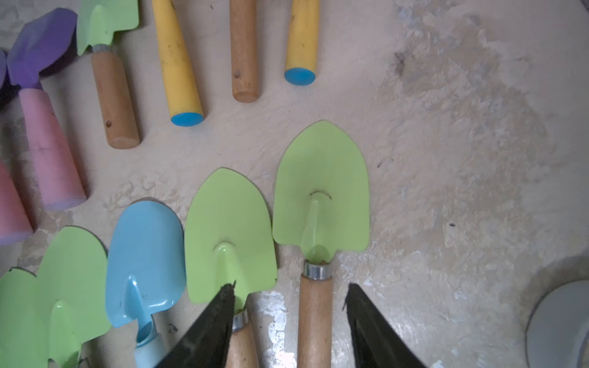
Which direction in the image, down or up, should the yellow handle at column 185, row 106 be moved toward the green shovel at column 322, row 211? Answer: down
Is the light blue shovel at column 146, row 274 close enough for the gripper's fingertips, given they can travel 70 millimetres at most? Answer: no
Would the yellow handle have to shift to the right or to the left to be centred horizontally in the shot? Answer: right
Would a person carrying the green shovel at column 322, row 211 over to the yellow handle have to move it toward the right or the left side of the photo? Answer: left
